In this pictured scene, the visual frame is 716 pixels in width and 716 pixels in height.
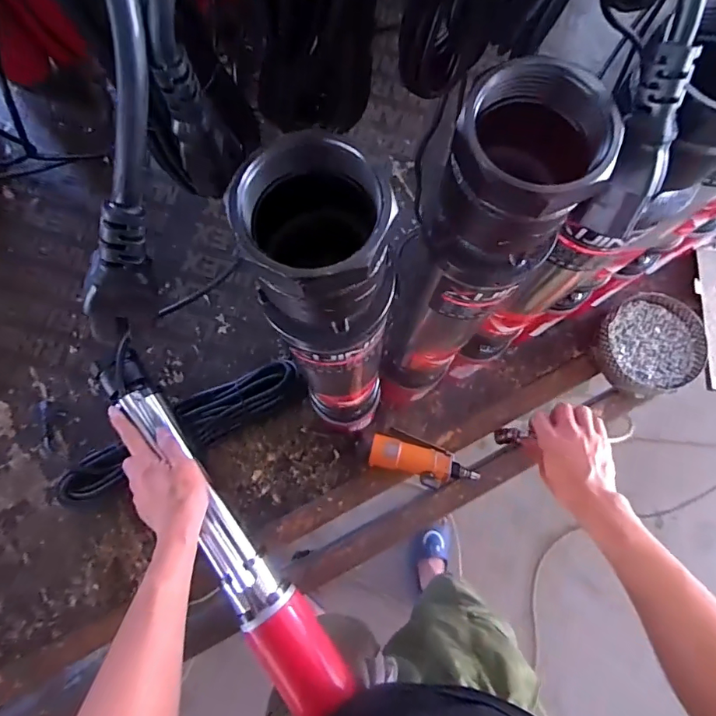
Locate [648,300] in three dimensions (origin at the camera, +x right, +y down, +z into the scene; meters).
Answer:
(0.413, -0.081, 0.670)

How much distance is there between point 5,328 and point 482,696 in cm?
77.2

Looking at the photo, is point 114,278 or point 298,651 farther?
point 298,651

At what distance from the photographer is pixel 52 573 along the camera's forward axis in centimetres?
61.4

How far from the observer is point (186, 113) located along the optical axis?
0.176m

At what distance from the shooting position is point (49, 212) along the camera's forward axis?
28.18 inches

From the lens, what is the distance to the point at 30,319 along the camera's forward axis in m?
0.677

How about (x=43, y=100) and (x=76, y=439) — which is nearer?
(x=76, y=439)

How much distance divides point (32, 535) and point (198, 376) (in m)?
0.295

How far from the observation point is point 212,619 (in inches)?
25.37

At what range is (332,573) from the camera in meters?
0.625

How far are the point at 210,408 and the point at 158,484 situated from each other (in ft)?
0.404

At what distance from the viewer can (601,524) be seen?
1.654 ft

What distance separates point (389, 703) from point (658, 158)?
53.4 centimetres

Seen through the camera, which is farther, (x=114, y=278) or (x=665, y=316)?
(x=665, y=316)

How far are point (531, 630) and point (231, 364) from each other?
1220 millimetres

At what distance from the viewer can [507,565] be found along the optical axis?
1358mm

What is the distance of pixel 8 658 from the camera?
599 mm

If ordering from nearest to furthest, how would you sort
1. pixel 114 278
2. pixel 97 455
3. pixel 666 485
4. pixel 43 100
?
pixel 114 278
pixel 97 455
pixel 43 100
pixel 666 485

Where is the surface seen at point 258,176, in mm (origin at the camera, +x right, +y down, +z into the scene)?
(-34, -62, 160)

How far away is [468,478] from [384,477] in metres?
0.114

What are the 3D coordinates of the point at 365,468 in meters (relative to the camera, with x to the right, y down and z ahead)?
(0.010, 0.152, 0.652)

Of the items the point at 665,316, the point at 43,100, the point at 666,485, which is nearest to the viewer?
the point at 665,316
